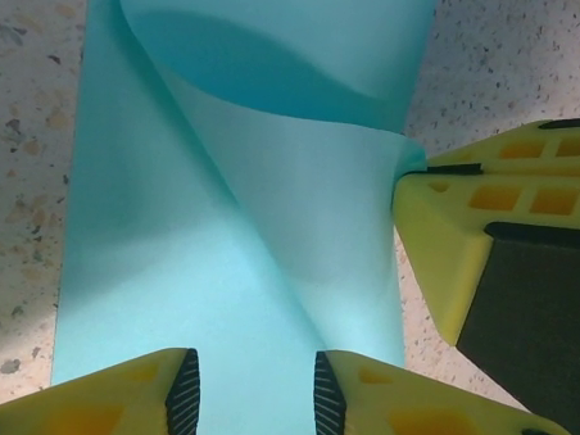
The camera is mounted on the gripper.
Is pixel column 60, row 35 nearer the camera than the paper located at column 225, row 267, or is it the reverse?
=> Pixel column 60, row 35.
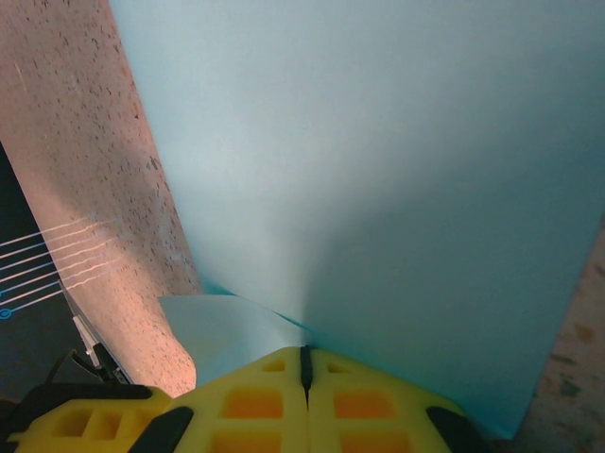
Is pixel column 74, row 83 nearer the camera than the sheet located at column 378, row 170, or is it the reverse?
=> The sheet located at column 378, row 170.
